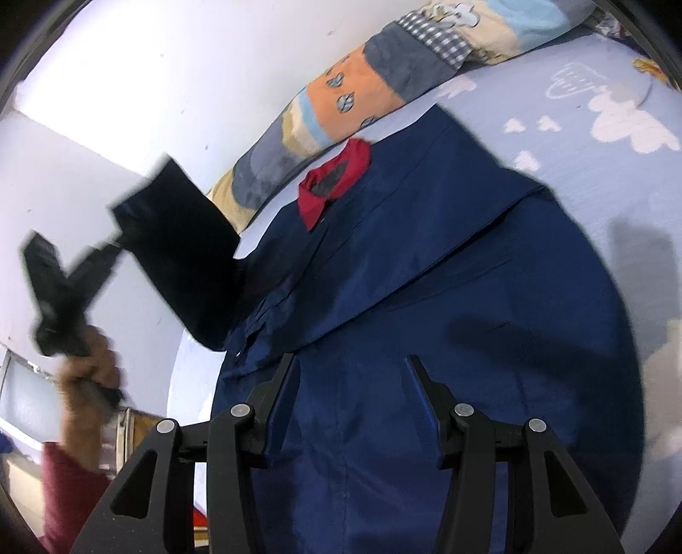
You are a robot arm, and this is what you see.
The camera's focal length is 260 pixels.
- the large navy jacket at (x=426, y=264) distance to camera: 8.7 in.
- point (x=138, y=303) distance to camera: 31.6 in.
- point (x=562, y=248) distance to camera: 5.7 in.
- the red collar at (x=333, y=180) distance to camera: 16.7 in.
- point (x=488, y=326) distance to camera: 6.7 in.
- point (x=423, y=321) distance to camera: 8.2 in.
